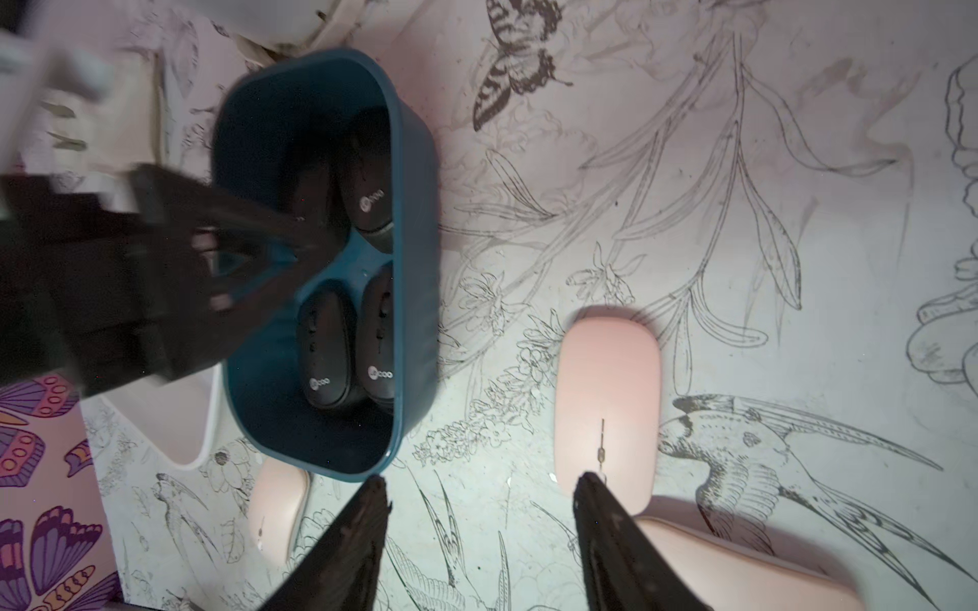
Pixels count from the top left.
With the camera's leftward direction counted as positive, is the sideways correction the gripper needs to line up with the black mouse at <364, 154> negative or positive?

positive

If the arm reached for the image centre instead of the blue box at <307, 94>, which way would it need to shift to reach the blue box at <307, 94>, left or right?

left

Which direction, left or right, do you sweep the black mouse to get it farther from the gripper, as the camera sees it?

left

